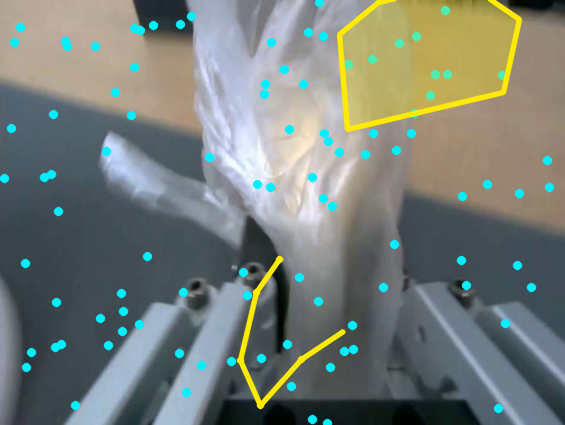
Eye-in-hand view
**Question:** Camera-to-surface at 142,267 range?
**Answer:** 17.7 cm

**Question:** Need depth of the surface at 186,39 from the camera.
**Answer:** 31.4 cm

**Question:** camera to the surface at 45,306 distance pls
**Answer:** 16.3 cm

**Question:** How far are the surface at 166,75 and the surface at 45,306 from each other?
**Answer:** 18.3 cm

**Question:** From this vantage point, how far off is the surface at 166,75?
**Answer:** 27.9 cm

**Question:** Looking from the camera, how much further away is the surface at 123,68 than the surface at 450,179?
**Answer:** 6.7 cm

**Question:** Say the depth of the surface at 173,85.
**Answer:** 27.2 cm

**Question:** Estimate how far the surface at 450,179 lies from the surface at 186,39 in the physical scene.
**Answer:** 28.1 cm

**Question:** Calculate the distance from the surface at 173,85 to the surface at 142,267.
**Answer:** 15.1 cm

